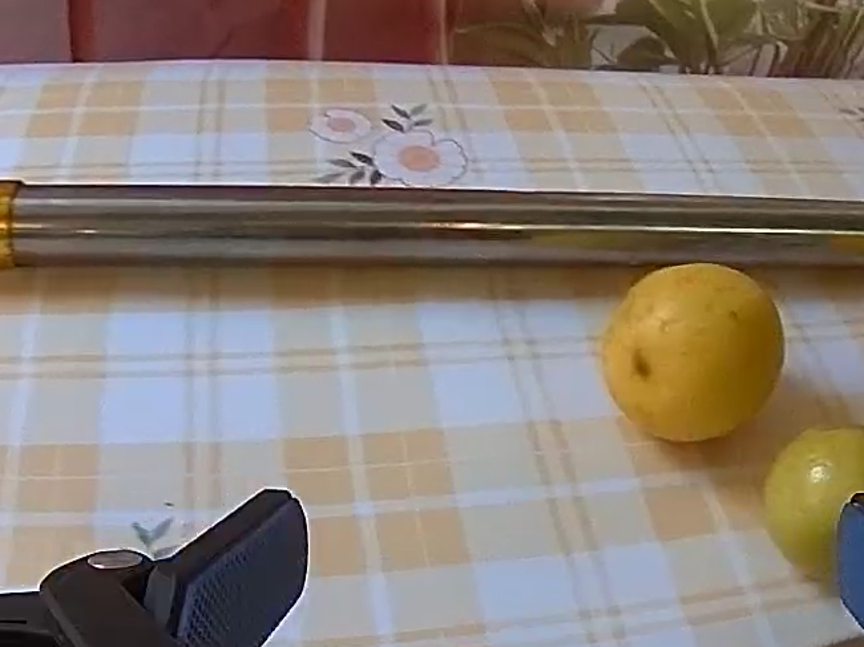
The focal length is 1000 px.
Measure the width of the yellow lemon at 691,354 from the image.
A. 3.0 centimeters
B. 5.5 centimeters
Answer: B
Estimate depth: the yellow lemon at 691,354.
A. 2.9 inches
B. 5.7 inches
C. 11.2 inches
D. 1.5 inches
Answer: C
